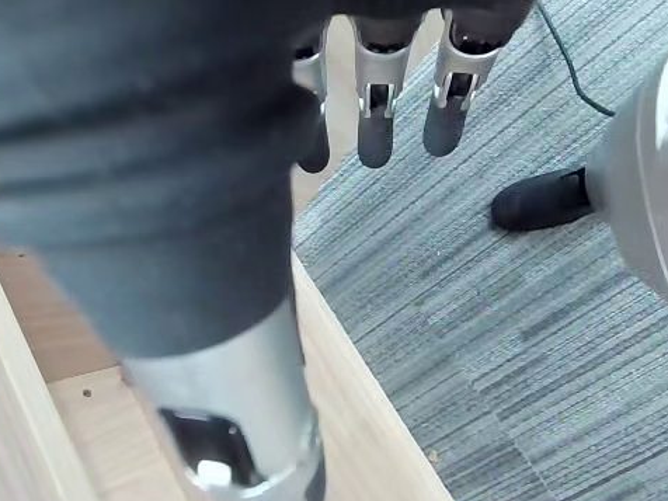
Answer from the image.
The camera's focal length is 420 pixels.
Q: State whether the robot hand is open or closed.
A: Open
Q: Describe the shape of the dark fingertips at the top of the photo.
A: Rounded at the ends
Q: Compute the depth difference, the spot at pixel [519, 308] minus the spot at pixel [212, 445]. Measure in mm. Format: JSON
A: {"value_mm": 507}
Q: Please tell me the depth of the carpet @ [522, 329] as seen from the camera. Measure in mm. Format: JSON
A: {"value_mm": 567}
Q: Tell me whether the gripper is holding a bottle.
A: No, there is no bottle in the gripper.
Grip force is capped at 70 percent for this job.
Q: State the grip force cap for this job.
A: 70 percent
Q: Measure how much further back the spot at pixel [630, 282] is relative to the spot at pixel [16, 219]. Measure in mm. Format: JSON
A: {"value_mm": 476}
